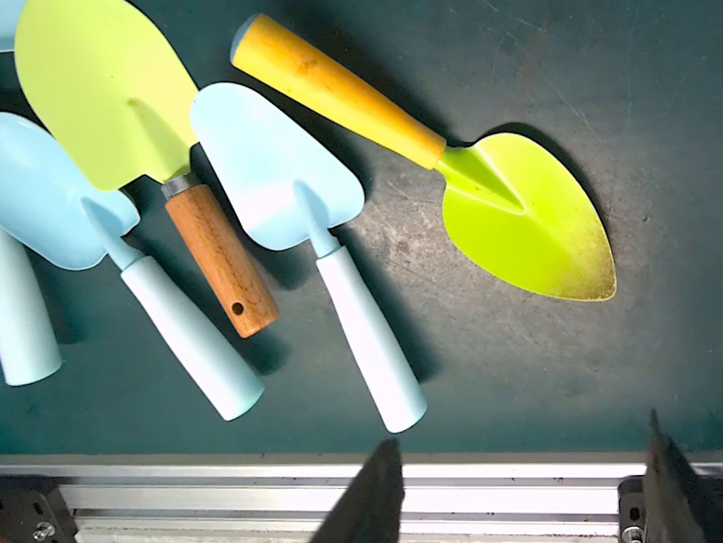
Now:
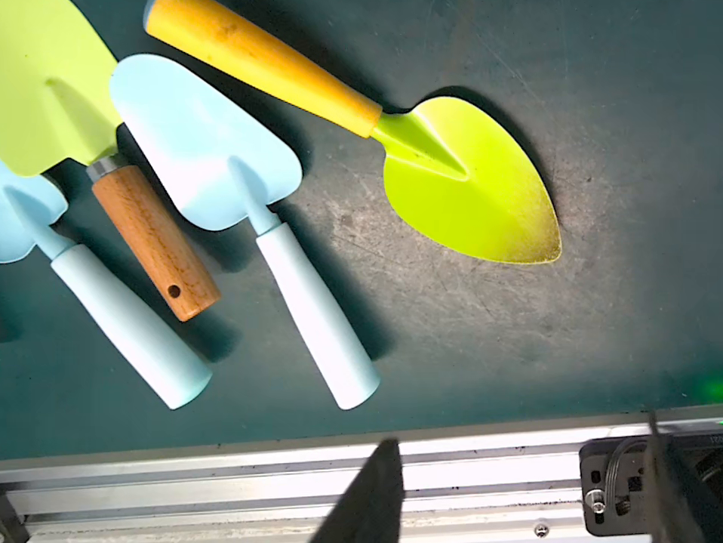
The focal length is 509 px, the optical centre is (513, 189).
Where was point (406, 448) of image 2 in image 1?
[442, 469]
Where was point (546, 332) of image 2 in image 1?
[592, 366]
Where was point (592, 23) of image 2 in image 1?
[658, 68]
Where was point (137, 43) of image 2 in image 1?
[219, 72]
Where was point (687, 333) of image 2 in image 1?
out of view
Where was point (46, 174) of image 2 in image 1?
[123, 189]
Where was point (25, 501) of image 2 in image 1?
[76, 495]
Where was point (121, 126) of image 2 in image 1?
[195, 146]
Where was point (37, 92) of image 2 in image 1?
[119, 111]
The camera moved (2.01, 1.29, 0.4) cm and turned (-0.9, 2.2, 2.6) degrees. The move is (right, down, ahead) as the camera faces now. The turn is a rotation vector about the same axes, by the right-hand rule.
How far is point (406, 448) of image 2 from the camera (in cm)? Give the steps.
Same point in image 1: (442, 469)
Lens distortion: small, but non-square pixels can throw off triangulation
Depth ~ 33.6 cm
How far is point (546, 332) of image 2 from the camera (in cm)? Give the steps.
Same point in image 1: (592, 366)
Lens distortion: small, but non-square pixels can throw off triangulation
Depth ~ 30.5 cm
